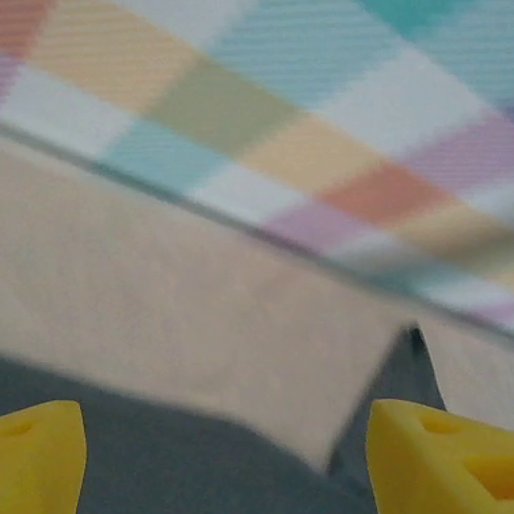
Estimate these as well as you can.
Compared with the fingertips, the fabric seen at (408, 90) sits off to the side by 12.0 cm right.
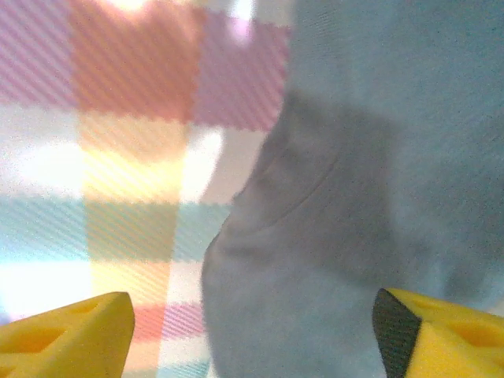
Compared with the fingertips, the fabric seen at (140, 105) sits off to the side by 8.8 cm left.
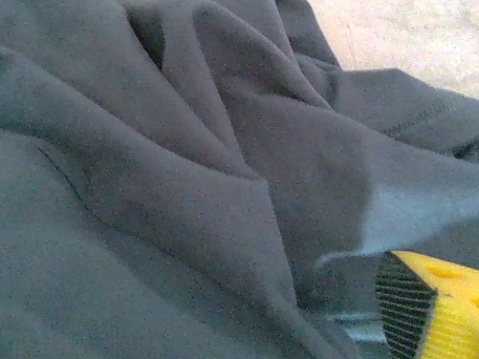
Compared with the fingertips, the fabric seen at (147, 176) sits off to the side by 2.4 cm left.
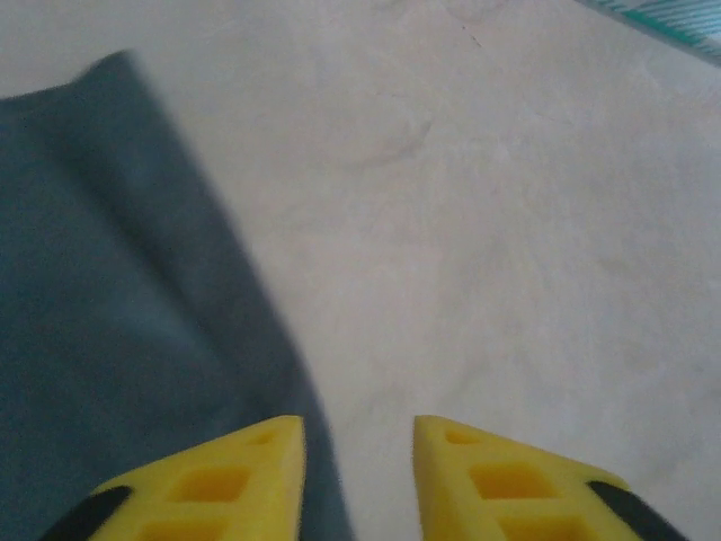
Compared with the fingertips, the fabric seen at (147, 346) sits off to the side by 8.7 cm left.
